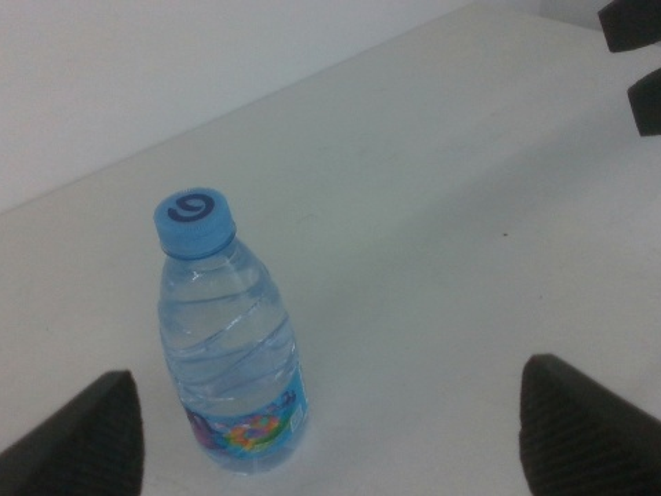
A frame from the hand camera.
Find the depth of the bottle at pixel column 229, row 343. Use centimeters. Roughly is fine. 28 centimeters
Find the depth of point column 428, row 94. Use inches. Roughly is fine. 27 inches
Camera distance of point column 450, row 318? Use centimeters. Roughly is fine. 42 centimeters
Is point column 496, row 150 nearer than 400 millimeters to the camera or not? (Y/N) N
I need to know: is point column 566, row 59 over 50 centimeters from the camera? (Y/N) Y
